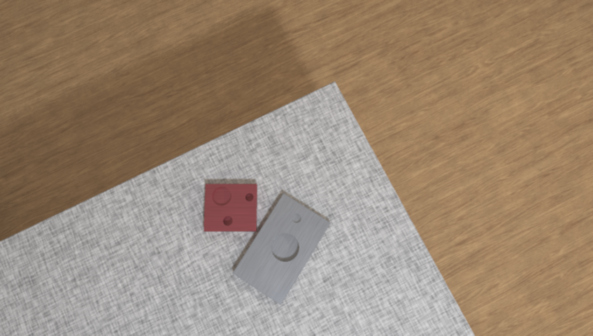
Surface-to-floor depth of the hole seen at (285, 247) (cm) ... 1.0 centimetres
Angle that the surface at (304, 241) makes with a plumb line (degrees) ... 90°
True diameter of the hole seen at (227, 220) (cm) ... 1.7 centimetres
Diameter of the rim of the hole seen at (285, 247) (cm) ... 4.9 centimetres
